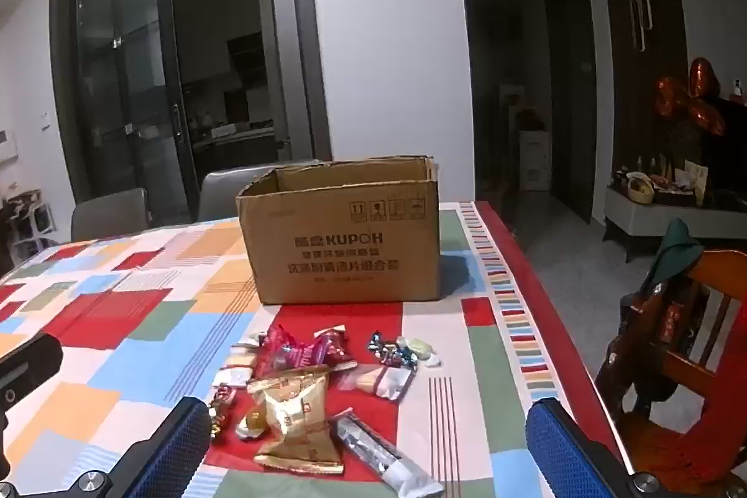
The segment joining the wooden chair at column 688, row 371 and the gold bag at column 295, row 416 has a length of 55.0 centimeters.
The open cardboard box at column 345, row 237 lies at a distance from the long silver wrapper at column 389, row 457 of about 25.4 centimeters.
Of the long silver wrapper at column 389, row 457 and the open cardboard box at column 345, row 237, the more distant from the viewpoint is the open cardboard box.
The width across the open cardboard box at column 345, row 237 works out to 23.2 centimeters.
The gold bag at column 295, row 416 lies at roughly 26.2 centimeters from the camera.
